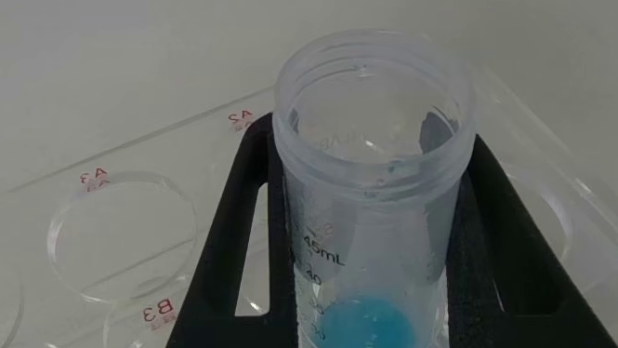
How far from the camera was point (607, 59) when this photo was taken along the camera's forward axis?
0.907ft

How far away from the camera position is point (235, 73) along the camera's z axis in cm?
25.6

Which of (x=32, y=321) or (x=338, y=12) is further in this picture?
(x=338, y=12)

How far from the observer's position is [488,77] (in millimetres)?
264

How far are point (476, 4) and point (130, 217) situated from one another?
0.193 m

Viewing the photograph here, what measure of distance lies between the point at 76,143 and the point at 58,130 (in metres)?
0.010

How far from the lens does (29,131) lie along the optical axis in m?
0.232

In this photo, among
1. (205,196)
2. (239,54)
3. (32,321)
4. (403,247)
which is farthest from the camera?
(239,54)

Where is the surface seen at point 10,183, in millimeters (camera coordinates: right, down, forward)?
(-109, 3, 218)

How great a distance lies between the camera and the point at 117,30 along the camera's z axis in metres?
0.266

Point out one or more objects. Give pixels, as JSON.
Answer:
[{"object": "clear rack", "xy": [113, 257]}]

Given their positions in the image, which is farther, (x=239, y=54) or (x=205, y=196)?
(x=239, y=54)

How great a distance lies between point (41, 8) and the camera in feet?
0.887

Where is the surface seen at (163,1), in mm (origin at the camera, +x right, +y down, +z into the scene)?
(-69, -81, 279)

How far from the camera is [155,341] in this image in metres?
0.190

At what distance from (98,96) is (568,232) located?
7.53 inches

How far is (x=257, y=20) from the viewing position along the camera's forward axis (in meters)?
0.276

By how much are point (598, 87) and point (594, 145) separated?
3.5cm
